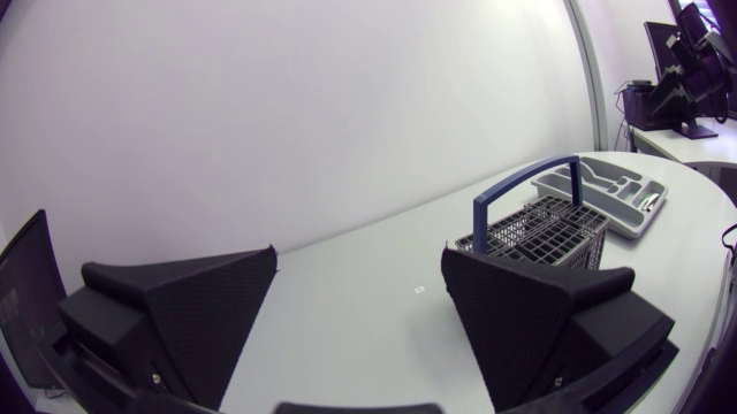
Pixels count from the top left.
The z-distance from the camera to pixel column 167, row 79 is 60.7 centimetres.
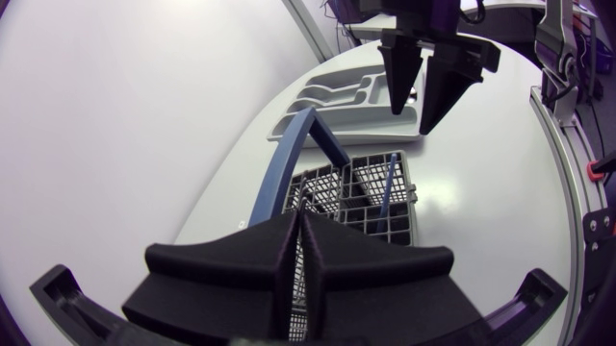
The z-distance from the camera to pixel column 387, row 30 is 20.7 centimetres.
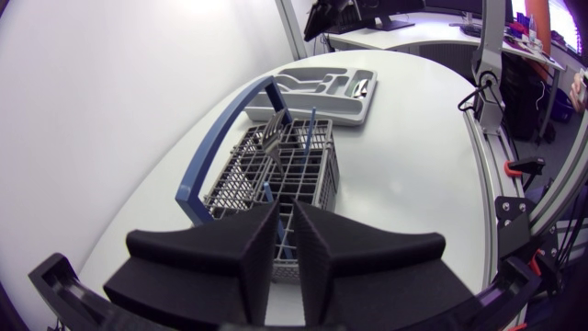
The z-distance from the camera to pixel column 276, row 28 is 116.1 centimetres.
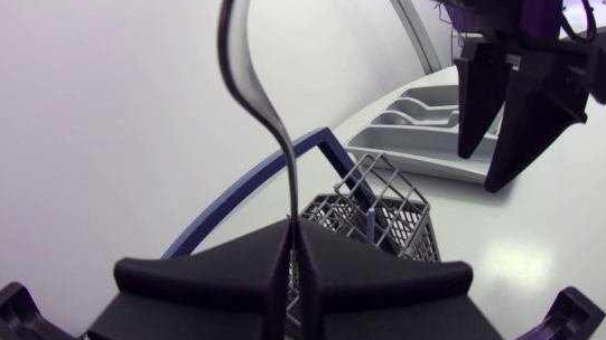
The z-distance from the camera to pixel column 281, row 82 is 76.8 centimetres.
